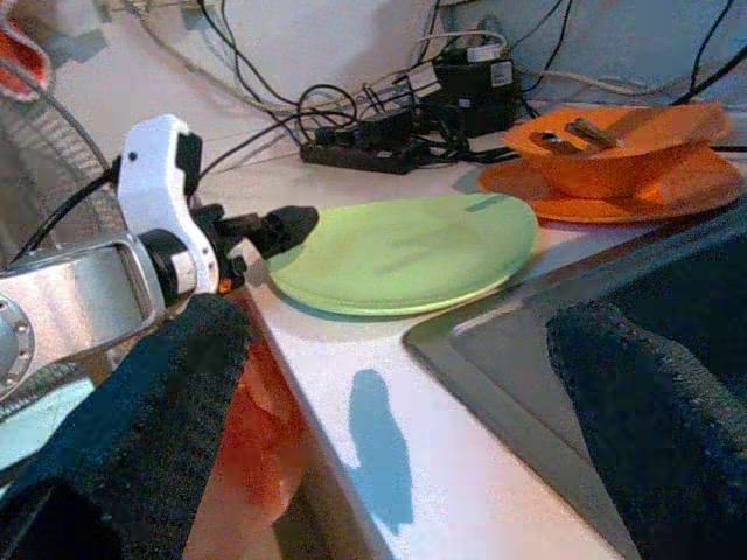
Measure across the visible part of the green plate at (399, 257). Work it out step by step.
Actual size ≈ 20.9 cm
Opposite edges: (269, 269), (532, 245)
Size in the image = √((532 - 269)² + (269 - 245)²) = 264 px
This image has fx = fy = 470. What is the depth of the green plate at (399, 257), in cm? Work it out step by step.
Distance = focal length · actual size / size in the image = 470 · 20.9 / 264 = 37.2 cm
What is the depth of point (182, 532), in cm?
7.3
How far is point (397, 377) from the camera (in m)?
0.26
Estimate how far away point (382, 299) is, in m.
0.32
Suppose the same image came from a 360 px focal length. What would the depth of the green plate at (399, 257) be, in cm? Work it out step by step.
Distance = focal length · actual size / size in the image = 360 · 20.9 / 264 = 28.5 cm
